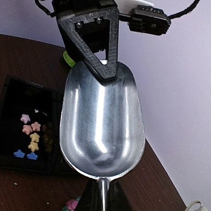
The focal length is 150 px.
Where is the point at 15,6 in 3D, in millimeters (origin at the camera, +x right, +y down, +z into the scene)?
(-321, -359, 386)

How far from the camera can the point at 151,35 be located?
0.623 m

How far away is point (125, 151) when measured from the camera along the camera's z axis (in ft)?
0.334

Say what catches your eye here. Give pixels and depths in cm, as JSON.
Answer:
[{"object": "silver metal scoop", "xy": [99, 127], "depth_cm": 11.4}]

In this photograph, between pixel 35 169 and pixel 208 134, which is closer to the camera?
pixel 35 169

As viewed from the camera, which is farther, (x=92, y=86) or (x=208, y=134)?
(x=208, y=134)

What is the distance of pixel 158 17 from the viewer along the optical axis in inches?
6.16

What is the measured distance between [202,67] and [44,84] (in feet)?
1.934

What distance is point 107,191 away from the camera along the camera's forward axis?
0.239 feet

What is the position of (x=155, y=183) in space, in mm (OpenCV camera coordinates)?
(189, 293, 483)

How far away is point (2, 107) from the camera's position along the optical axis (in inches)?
8.23

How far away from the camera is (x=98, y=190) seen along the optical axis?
0.245 ft

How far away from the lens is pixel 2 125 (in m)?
0.260

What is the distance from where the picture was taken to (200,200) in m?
0.492

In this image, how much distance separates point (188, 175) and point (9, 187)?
65.3 cm

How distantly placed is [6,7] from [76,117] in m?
0.548

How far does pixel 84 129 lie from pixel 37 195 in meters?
0.225

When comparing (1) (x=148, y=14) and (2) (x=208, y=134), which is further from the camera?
(2) (x=208, y=134)
